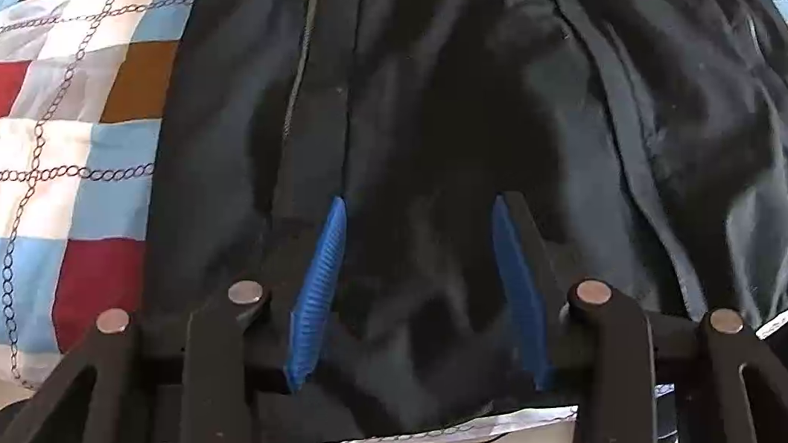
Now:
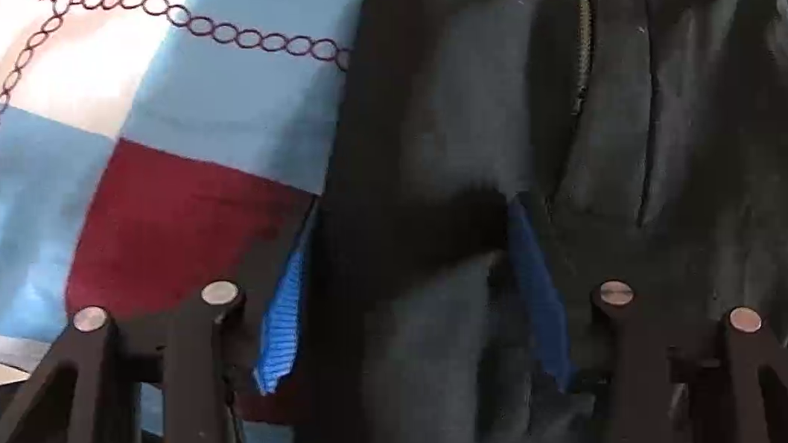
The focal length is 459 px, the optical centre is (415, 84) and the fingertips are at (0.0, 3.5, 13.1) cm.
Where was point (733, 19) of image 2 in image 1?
[446, 41]
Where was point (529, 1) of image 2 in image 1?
[248, 108]
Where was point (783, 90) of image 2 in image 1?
[501, 79]
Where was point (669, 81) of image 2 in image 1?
[365, 119]
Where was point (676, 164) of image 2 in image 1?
[371, 180]
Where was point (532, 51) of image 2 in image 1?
[251, 138]
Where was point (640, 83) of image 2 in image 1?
[334, 130]
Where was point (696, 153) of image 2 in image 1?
[393, 165]
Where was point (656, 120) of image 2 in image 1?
[350, 154]
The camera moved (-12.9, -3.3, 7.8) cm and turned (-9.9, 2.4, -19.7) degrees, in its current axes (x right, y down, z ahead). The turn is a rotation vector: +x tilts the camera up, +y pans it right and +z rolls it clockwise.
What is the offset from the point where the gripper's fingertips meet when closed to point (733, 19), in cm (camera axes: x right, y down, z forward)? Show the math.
In image 1: (446, 41)
Lens distortion: too large to triangulate
Depth ~ 17.9 cm
Right of the camera ~ 15.1 cm
Down from the camera ~ -3.1 cm
Offset = (right, down, depth) - fingertips = (15.1, -3.1, 17.9) - (0.0, 3.5, 13.1) = (15.1, -6.6, 4.8) cm
If I closed now, would that point be between the fingertips? no
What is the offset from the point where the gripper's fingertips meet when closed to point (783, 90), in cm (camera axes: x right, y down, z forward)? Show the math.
In image 1: (501, 79)
Lens distortion: too large to triangulate
Depth ~ 16.2 cm
Right of the camera ~ 17.0 cm
Down from the camera ~ 0.3 cm
Offset = (right, down, depth) - fingertips = (17.0, 0.3, 16.2) - (0.0, 3.5, 13.1) = (17.0, -3.2, 3.1) cm
If I closed now, would that point be between the fingertips? no
